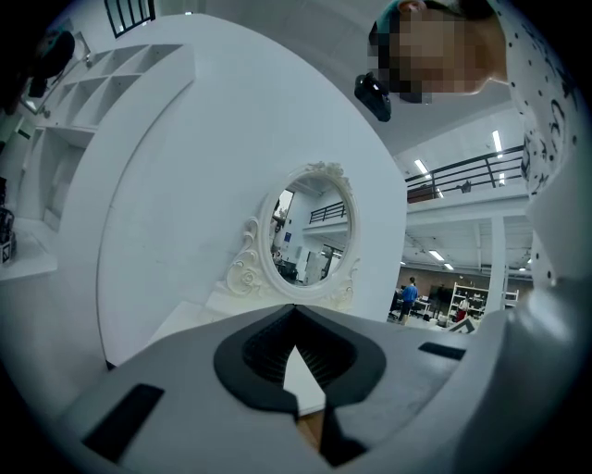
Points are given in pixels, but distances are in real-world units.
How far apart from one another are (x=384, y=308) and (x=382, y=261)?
0.403m

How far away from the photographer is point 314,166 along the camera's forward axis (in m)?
0.640

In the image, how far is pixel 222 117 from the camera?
1.705ft

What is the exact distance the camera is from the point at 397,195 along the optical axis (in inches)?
40.13

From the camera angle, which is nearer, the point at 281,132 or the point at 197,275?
the point at 197,275

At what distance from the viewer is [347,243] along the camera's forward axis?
0.758 m

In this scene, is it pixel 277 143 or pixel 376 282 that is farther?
pixel 376 282

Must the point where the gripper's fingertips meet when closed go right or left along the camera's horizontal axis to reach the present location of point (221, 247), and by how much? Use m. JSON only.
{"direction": "left", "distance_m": 0.308}

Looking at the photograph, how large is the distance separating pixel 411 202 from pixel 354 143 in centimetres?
345.1

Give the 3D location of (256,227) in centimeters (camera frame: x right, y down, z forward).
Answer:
(-15.4, -4.0, 54.2)

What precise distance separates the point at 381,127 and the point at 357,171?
4.536 meters

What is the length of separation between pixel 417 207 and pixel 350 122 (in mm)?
2851

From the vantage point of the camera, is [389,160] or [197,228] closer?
[197,228]

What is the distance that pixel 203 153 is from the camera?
19.63 inches

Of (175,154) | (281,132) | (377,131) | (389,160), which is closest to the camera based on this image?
(175,154)

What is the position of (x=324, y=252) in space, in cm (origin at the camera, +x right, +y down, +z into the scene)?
(14.9, 7.7, 71.5)

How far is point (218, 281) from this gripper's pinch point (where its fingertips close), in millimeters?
527

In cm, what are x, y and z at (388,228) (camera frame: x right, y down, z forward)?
(68.0, -6.8, 92.0)

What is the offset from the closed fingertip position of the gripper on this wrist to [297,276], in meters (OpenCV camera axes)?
(0.001, 0.131, 0.538)

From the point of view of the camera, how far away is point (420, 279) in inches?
187.26

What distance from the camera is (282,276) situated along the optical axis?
2.014 feet

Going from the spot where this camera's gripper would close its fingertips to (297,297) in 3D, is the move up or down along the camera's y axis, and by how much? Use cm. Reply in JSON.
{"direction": "down", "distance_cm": 21.9}

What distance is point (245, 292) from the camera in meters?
0.525

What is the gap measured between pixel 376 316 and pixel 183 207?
1338 mm

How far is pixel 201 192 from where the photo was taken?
1.647 feet

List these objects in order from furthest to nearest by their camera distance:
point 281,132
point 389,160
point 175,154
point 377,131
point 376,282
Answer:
1. point 377,131
2. point 389,160
3. point 376,282
4. point 281,132
5. point 175,154

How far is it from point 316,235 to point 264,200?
30.9cm
